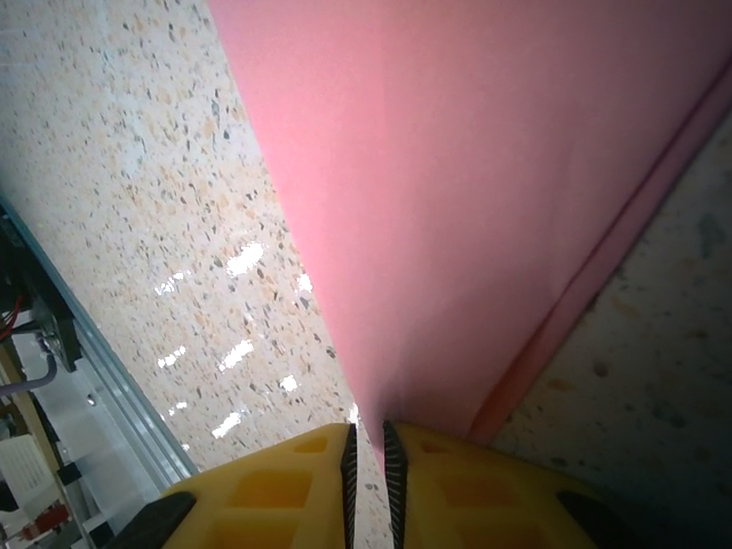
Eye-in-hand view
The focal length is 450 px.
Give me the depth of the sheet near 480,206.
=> 62 mm
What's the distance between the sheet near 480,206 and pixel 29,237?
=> 373 mm
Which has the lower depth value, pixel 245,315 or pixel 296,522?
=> pixel 296,522
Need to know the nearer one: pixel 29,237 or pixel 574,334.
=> pixel 574,334
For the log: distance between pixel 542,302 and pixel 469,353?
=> 16 mm
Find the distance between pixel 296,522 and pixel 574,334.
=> 44 mm
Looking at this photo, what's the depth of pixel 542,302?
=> 60 mm
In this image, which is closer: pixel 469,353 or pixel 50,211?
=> pixel 469,353
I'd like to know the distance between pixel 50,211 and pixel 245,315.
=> 192 mm
